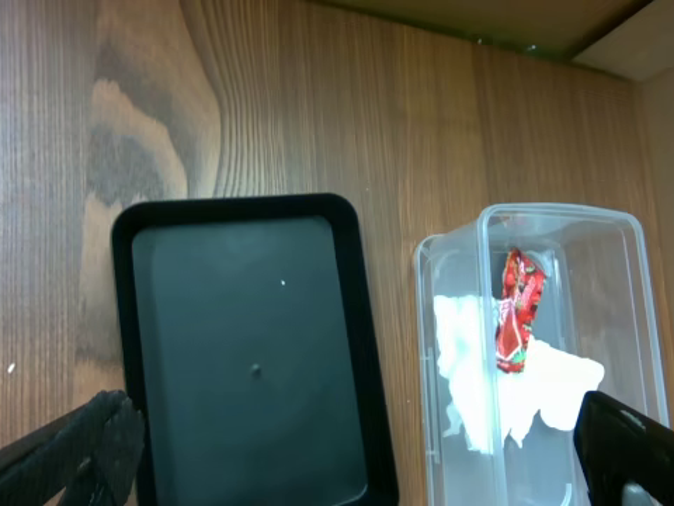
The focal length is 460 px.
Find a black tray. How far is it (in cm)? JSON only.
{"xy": [250, 343], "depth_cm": 37.4}
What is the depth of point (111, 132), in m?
0.359
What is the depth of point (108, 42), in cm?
36.8
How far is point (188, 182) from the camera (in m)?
0.375
